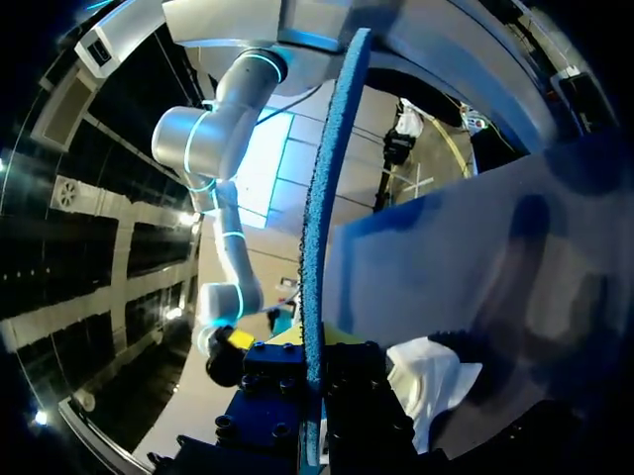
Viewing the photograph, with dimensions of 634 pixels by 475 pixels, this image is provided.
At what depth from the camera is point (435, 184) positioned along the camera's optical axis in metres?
1.412

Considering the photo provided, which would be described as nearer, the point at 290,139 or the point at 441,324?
the point at 441,324

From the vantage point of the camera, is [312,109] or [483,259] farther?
[312,109]

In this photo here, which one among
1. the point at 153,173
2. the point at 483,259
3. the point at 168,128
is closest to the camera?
the point at 483,259

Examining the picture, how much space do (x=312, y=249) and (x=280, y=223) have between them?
2.191 m

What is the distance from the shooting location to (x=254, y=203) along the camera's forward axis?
1751mm

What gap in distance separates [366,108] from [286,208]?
156.6cm

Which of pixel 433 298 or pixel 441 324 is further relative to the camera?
pixel 433 298

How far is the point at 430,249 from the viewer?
345 mm

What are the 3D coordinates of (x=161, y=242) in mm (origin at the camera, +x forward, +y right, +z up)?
(4340, -3940, -16)

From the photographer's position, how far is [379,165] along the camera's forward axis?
2.244 m

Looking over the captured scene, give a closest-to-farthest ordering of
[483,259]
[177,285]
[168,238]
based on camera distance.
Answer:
[483,259] → [168,238] → [177,285]

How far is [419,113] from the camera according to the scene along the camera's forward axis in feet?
5.533

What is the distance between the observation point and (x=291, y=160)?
2053 mm

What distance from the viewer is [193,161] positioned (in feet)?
0.994

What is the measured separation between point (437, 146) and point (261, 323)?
2681 millimetres

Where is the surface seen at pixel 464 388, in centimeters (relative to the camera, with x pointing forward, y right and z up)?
(15.1, 17.3, -17.0)

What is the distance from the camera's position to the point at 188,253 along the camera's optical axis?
5.610 metres

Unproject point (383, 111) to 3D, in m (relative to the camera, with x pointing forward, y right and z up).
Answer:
(2.149, 0.855, 1.638)

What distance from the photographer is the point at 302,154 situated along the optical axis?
6.766ft

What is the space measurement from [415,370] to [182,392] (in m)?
2.830

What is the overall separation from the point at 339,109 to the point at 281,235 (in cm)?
221.4

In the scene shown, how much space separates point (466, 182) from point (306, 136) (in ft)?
7.017
